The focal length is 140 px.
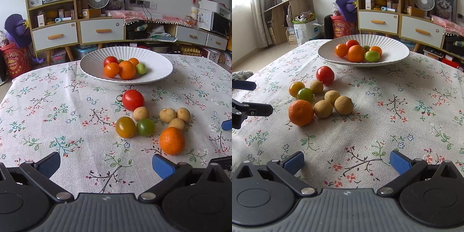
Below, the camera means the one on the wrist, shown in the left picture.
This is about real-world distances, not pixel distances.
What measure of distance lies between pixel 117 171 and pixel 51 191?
0.368 ft

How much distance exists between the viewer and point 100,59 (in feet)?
1.120

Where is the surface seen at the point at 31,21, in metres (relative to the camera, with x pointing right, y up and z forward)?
(-0.634, 0.747, 0.787)

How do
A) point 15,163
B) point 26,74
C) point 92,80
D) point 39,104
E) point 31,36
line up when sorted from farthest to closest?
1. point 31,36
2. point 26,74
3. point 92,80
4. point 39,104
5. point 15,163

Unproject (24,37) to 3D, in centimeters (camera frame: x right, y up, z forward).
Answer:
(-74.0, 66.6, 87.8)

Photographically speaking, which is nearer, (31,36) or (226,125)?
(226,125)

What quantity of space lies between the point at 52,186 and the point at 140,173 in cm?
11.9

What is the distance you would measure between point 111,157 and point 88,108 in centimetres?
10.3

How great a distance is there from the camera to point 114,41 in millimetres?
1095

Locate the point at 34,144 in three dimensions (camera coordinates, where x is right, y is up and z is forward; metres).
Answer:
(-0.119, -0.041, 0.183)

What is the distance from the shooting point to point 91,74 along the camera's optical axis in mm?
257

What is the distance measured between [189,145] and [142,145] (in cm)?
7.2

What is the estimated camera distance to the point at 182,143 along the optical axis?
164mm

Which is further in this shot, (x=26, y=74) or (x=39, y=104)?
(x=26, y=74)

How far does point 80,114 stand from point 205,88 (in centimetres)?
30.8

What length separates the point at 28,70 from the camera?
1.081 meters

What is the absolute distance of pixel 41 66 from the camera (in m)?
1.091

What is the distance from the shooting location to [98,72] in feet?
0.970

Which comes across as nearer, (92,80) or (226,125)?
(226,125)

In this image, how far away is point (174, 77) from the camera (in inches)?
13.42

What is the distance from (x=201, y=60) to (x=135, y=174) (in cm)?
52.4

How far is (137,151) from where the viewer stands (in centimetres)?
18.3

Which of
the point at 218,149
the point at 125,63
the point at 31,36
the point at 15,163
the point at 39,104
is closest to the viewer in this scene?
the point at 15,163
